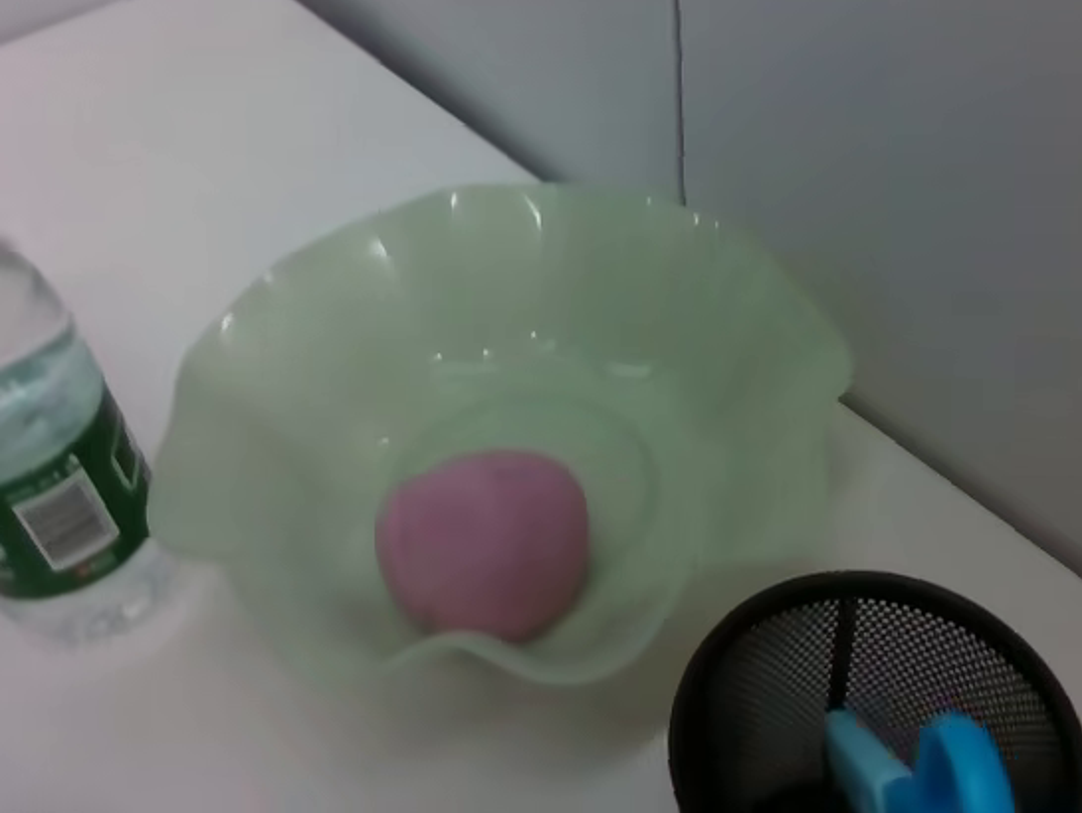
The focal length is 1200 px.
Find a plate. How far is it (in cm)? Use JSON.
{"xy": [756, 348], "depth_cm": 41.8}
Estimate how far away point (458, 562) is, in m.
0.346
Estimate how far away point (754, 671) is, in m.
0.270
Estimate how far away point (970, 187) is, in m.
0.342
